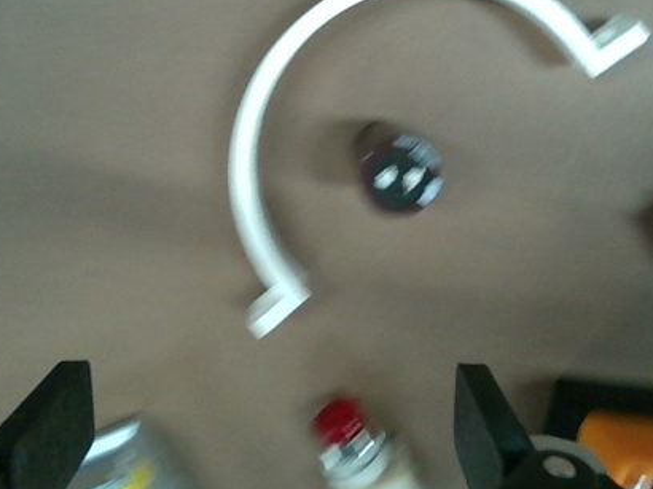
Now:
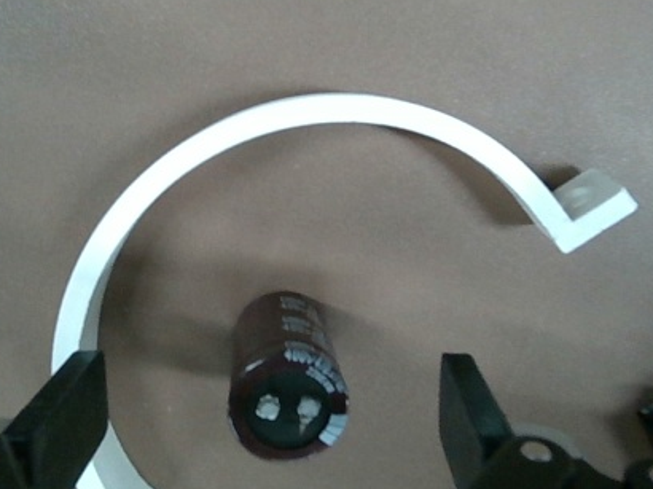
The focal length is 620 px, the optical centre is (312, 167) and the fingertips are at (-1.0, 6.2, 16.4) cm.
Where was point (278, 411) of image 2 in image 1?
[391, 179]
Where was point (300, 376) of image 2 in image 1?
[405, 157]
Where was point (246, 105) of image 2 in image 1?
out of view
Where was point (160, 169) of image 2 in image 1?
[302, 24]
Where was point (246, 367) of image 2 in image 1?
[365, 156]
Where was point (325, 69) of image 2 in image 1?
out of view
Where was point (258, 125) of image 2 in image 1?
out of view
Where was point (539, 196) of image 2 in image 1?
[573, 31]
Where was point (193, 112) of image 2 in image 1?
out of view
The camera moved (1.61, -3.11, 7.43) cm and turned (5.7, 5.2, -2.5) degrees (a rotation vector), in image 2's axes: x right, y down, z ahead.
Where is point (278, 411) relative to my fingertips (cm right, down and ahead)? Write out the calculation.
In image 1: (391, 179)
Lens distortion: small
Without the rotation = (391, 179) rotated by (-5.7, -5.2, 2.5) degrees = (333, 243)
Parallax in y = 243 - 411 = -168 px
Pixels from centre = 243 - 167 = 76 px
Depth = (focal length * move down - pixels from centre * move ahead) / parallax = (620 * (-3.11) - 76 * 7.43) / (-168) = (-1928.2 - 564.68) / (-168) = -2492.88 / (-168) = 14.8 cm
Right of the camera = (x - centre x) * depth / focal length = (278 - 312) * 14.8 / 620 = -0.8 cm
Down from the camera = (y - centre y) * depth / focal length = (411 - 167) * 14.8 / 620 = 5.8 cm
Offset = (right, down, depth) - fingertips = (-0.8, 5.8, 14.8) - (-1.0, 6.2, 16.4) = (0.2, -0.4, -1.6) cm
Between the fingers? yes
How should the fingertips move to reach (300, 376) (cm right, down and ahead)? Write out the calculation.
In image 1: (405, 157)
Lens distortion: small
Without the rotation = (405, 157) rotated by (-5.7, -5.2, 2.5) degrees = (347, 221)
Parallax in y = 221 - 376 = -155 px
Pixels from centre = 221 - 167 = 54 px
Depth = (focal length * move down - pixels from centre * move ahead) / parallax = (620 * (-3.11) - 54 * 7.43) / (-155) = (-1928.2 - 401.22) / (-155) = -2329.42 / (-155) = 15.0 cm
Right of the camera = (x - centre x) * depth / focal length = (300 - 312) * 15.0 / 620 = -0.3 cm
Down from the camera = (y - centre y) * depth / focal length = (376 - 167) * 15.0 / 620 = 5.1 cm
Offset = (right, down, depth) - fingertips = (-0.3, 5.1, 15.0) - (-1.0, 6.2, 16.4) = (0.7, -1.1, -1.4) cm
Between the fingers? maybe
